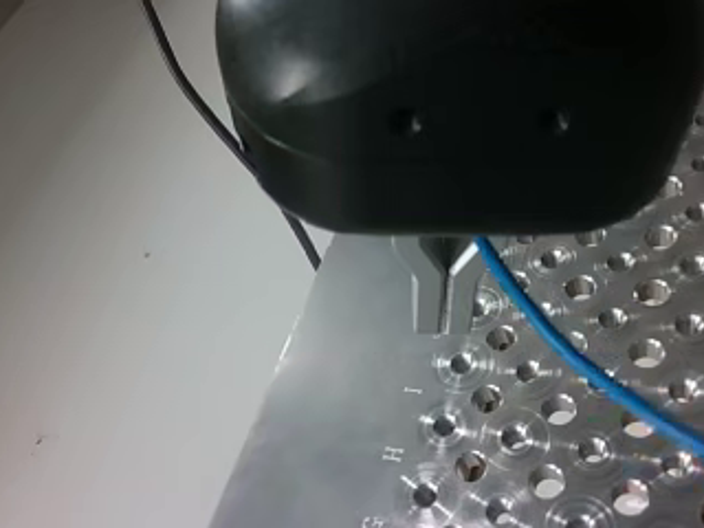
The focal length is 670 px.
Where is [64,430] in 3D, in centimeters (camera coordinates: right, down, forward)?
(-48.5, 28.2, 116.0)

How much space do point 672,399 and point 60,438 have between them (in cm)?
116.6

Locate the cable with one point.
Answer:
[579, 359]

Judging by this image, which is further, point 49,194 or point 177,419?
point 49,194

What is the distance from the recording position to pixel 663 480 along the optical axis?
160mm

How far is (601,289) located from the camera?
0.195 metres

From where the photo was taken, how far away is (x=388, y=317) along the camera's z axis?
0.217 meters

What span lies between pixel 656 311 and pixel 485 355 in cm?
5.0

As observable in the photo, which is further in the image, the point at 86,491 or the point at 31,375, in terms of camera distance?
the point at 31,375

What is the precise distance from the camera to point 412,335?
0.688ft

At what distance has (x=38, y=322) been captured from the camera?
1.342 meters

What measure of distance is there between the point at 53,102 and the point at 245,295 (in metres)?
1.008

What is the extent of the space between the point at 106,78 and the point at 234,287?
929 mm

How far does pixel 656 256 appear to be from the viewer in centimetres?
19.5

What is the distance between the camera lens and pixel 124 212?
57.50 inches

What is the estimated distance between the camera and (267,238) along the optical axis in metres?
1.259

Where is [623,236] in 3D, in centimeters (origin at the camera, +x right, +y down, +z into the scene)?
(8.4, -0.9, 20.3)

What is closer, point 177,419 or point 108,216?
point 177,419
